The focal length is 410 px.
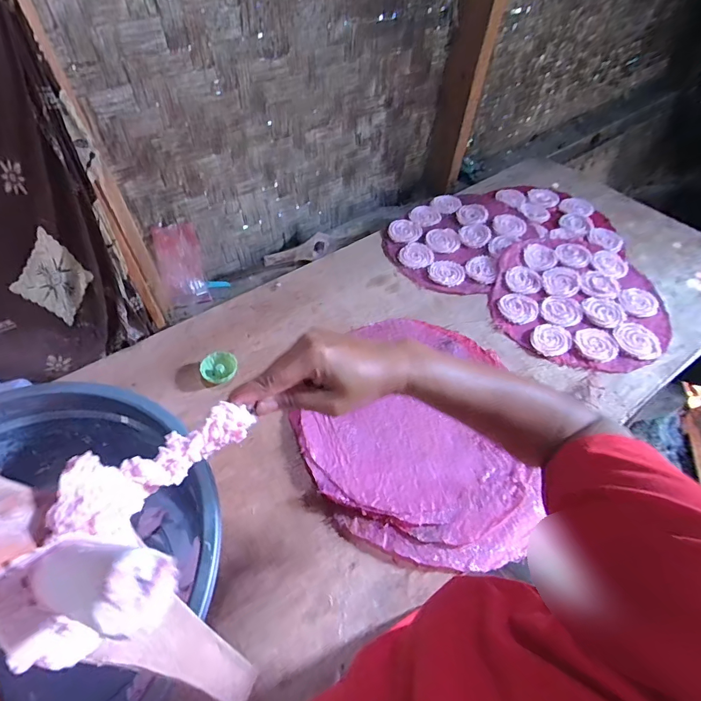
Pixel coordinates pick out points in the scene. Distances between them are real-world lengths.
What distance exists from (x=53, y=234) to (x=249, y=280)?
45.6 cm

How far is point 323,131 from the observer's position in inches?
36.74

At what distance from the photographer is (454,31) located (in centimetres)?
91.0

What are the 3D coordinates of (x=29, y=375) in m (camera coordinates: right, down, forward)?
(-0.531, 0.041, 0.684)

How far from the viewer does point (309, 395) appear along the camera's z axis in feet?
1.07

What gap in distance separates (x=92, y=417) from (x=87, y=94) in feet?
1.63

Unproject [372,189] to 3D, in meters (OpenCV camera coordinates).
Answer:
(0.060, -0.440, 1.132)

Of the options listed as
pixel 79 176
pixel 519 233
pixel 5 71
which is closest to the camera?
pixel 5 71

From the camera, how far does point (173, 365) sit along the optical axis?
29.29 inches

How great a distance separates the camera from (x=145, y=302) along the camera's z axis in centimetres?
83.1

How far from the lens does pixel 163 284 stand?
90.1 cm

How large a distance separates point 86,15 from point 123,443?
1.957ft

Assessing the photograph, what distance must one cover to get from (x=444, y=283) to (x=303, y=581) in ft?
2.04

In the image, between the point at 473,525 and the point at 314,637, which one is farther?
the point at 473,525

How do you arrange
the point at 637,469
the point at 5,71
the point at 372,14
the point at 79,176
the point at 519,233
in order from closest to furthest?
the point at 637,469
the point at 5,71
the point at 79,176
the point at 372,14
the point at 519,233

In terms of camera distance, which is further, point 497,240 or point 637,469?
point 497,240

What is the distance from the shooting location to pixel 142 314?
77.2cm

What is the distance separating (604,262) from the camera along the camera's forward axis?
2.900ft

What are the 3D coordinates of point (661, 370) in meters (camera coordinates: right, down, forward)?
(0.561, 0.035, 0.746)

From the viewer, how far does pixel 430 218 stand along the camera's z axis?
1.02 m

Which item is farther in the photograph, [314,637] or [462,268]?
[462,268]

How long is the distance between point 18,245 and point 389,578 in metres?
0.68

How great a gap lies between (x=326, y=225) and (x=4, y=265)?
0.71 meters
